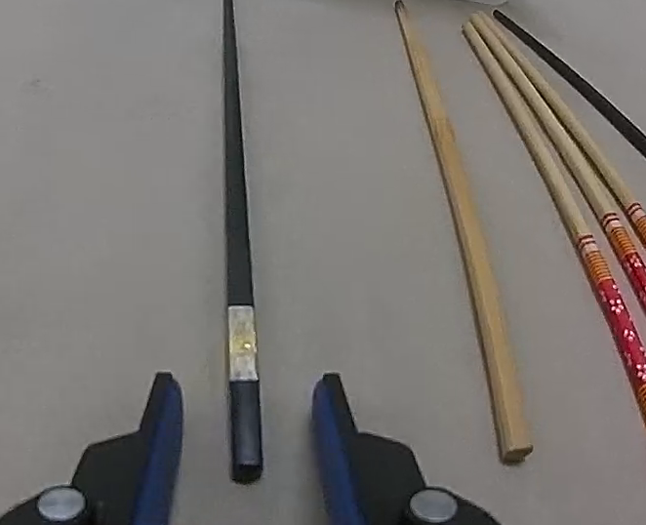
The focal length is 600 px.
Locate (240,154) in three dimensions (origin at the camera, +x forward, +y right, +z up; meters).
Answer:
(0.182, -0.025, 0.033)

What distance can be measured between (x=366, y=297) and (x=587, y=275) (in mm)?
74

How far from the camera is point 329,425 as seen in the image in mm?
109

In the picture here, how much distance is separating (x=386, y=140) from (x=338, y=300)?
0.246 feet

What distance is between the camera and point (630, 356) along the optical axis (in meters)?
0.151

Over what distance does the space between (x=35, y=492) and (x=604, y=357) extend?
14.6cm

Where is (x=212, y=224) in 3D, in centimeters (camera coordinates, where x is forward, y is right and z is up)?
(16.5, -3.1, 1.0)

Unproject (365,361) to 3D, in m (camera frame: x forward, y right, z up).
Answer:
(0.142, 0.010, -0.024)

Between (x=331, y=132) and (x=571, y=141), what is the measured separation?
97mm

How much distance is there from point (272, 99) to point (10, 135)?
0.094 metres

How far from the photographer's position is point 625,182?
0.701 ft

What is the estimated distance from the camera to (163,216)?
16.4cm

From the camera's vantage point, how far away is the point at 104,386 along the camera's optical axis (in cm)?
12.6

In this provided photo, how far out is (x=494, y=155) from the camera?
0.209 meters

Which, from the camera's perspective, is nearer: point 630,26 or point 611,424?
point 611,424

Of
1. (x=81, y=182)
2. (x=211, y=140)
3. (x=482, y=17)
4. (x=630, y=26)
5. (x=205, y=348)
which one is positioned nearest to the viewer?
(x=205, y=348)

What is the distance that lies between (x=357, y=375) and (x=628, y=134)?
18.5 cm

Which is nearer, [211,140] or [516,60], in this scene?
[211,140]

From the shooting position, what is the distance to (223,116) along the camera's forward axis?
20.0 centimetres

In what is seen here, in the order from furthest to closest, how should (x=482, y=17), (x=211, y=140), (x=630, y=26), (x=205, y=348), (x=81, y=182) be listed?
1. (x=630, y=26)
2. (x=482, y=17)
3. (x=211, y=140)
4. (x=81, y=182)
5. (x=205, y=348)

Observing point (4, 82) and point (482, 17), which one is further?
point (482, 17)

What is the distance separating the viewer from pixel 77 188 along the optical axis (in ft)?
0.546

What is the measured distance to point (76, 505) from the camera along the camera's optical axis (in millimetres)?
76
